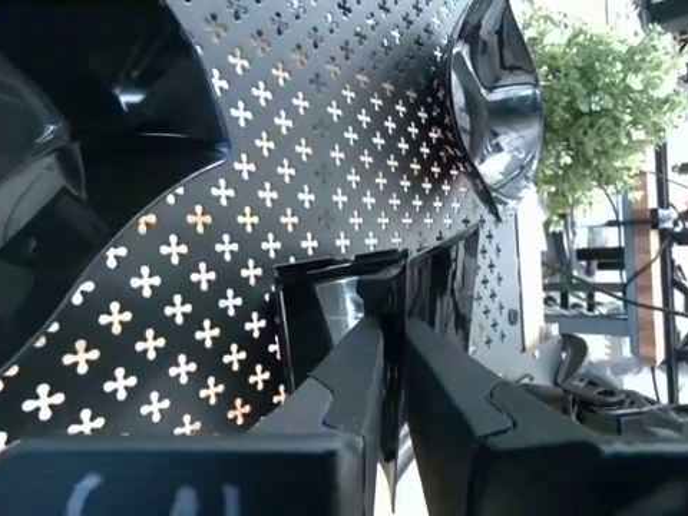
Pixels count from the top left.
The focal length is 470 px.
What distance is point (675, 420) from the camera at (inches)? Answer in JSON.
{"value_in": 17.4}
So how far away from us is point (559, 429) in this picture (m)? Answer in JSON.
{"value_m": 0.059}
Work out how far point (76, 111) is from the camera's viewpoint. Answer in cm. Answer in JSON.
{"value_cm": 10.2}
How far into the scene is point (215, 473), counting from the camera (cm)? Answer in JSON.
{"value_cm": 3.5}
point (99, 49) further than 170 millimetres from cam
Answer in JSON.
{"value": false}
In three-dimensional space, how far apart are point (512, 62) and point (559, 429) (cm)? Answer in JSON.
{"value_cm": 20.8}
